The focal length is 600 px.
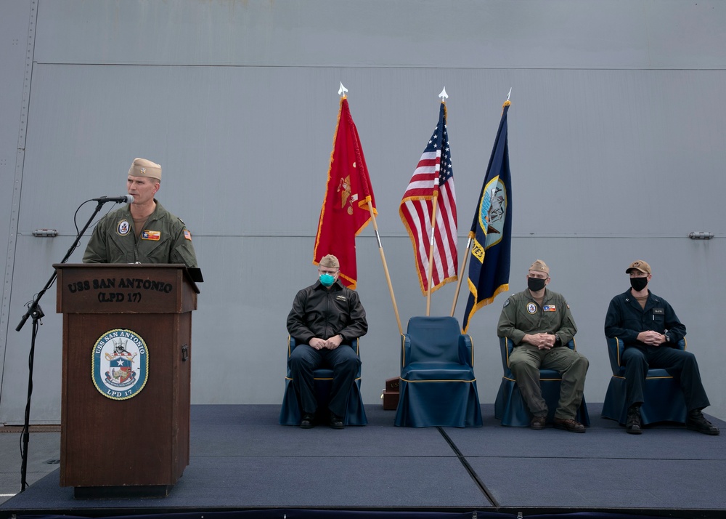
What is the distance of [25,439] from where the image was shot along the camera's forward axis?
2.92 metres

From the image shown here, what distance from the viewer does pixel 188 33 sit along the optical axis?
5824 mm

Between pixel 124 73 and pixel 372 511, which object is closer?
pixel 372 511

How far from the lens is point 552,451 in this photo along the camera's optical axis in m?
3.52

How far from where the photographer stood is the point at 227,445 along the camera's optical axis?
3.63 metres

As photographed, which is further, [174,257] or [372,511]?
[174,257]

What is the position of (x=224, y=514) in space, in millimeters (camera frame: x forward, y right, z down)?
(2426, -562, 1034)

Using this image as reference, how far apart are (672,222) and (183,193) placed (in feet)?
15.3

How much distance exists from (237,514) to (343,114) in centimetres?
362

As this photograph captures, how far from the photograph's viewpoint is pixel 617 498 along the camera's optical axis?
8.64ft

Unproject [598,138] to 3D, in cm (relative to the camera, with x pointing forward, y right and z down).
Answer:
(580, 229, -117)

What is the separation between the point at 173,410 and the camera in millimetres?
2549

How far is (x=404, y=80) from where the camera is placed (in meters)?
5.85

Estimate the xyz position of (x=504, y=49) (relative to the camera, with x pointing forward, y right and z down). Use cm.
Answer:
(591, 140, -207)

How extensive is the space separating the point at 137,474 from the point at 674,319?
4.03 metres

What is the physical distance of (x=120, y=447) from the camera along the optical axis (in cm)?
252

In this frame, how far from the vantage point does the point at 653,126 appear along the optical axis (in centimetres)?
581

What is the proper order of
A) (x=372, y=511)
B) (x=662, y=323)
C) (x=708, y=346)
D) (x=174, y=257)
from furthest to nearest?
(x=708, y=346)
(x=662, y=323)
(x=174, y=257)
(x=372, y=511)

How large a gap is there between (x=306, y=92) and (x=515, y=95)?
2.05 meters

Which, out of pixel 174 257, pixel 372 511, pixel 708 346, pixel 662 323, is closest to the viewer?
pixel 372 511

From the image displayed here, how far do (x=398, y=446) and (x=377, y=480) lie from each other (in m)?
0.80

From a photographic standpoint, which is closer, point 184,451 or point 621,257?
point 184,451

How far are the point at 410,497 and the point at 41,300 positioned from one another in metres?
4.41
